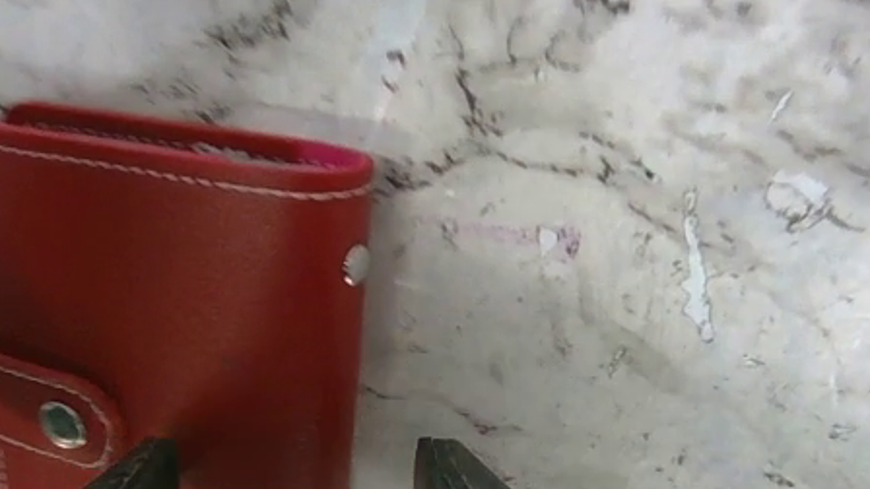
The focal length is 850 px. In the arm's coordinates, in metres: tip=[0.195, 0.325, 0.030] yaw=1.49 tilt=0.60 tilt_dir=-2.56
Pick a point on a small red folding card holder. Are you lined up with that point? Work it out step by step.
Small red folding card holder: pixel (162, 249)
Spot straight below the gripper: (297, 454)
Offset right in the picture ≈ -0.018 m
Offset up in the picture ≈ 0.039 m
Picture right, in the arm's axes = (cos(yaw), sin(yaw)) = (cos(1.49), sin(1.49)) = (0.081, 0.997)
Picture up, in the arm's axes = (-sin(yaw), cos(yaw)) = (-0.997, 0.081)
Move = offset right · picture right + offset up · picture up = -0.018 · (0.081, 0.997) + 0.039 · (-0.997, 0.081) = (-0.040, -0.015) m
Goal = tip + move = (0.195, 0.325) + (-0.040, -0.015) = (0.155, 0.310) m
Length of the move = √((-0.040)² + (-0.015)²) = 0.043 m
Lined up (within 0.02 m)? 0.043 ≥ 0.02, so no
